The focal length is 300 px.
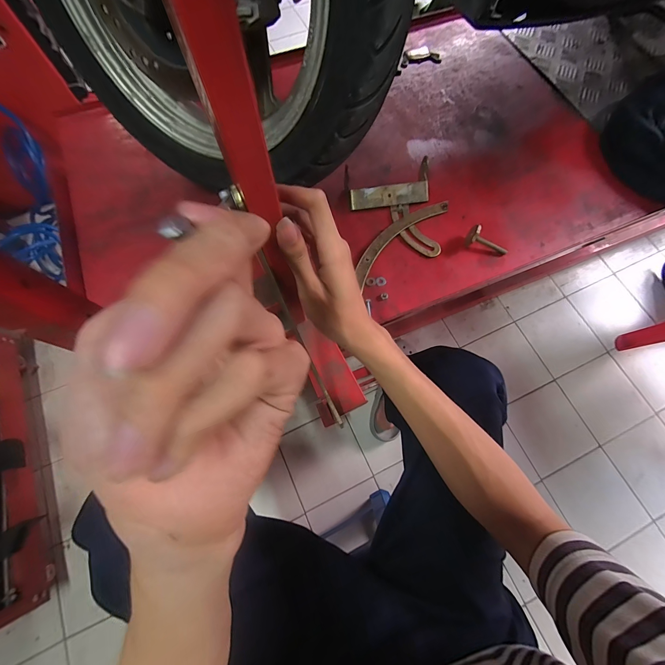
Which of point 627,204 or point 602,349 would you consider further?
point 602,349

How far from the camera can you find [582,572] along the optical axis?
223 millimetres

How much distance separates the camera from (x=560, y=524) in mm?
272

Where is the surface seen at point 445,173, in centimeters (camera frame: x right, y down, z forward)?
(19.4, -27.3, 51.5)

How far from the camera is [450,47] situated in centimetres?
63.4

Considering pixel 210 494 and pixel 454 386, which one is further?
pixel 454 386

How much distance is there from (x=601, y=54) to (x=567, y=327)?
67.8 centimetres

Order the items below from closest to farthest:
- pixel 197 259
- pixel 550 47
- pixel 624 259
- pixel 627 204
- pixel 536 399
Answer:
1. pixel 197 259
2. pixel 627 204
3. pixel 550 47
4. pixel 536 399
5. pixel 624 259

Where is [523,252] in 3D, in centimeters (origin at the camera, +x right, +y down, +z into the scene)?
(29.4, -12.3, 46.1)

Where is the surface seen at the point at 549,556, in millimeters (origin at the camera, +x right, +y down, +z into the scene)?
(177, 183, 245)

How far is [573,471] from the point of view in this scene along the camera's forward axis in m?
0.813

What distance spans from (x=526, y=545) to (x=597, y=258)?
1.148 metres

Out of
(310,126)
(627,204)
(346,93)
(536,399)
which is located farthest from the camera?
(536,399)

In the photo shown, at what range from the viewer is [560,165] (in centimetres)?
52.3

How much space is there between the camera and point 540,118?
558 millimetres

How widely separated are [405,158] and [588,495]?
0.956 meters

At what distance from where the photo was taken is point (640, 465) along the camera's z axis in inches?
32.69

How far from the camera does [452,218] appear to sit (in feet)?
1.585

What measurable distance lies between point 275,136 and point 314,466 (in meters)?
0.761

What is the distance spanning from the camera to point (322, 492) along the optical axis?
2.642ft

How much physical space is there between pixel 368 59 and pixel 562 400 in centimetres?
98.8

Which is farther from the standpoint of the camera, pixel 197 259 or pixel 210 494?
pixel 210 494

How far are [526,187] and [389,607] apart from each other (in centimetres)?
66.6
